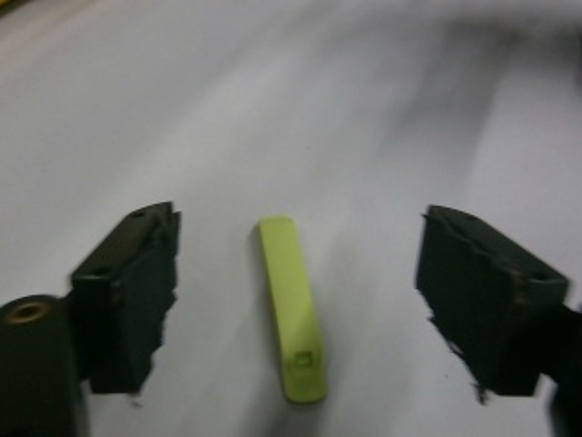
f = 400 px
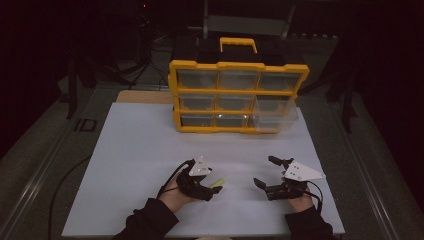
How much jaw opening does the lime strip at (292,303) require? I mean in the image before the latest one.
The lime strip at (292,303) is roughly 0.5 inches across.

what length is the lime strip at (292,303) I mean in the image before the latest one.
The true length of the lime strip at (292,303), not its pixel size, is 2.6 inches.

